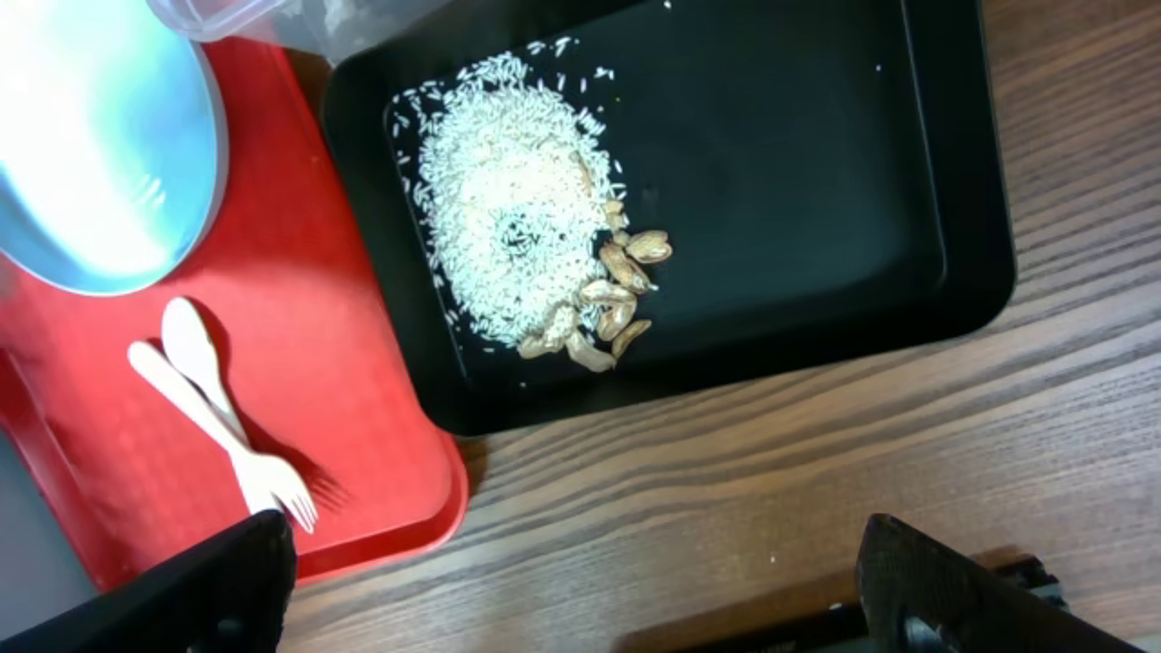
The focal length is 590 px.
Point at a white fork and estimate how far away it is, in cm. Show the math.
Location: (267, 468)
Edges: (133, 343), (316, 514)
Apparent span = √((316 − 133)² + (514 − 343)²) = 250 px
Physical span ≈ 15.4 cm
Distance = focal length × physical span / apparent span = 590 × 15.4 / 250 = 36.3 cm
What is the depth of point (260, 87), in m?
0.311
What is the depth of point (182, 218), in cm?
33.4
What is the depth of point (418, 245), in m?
0.312
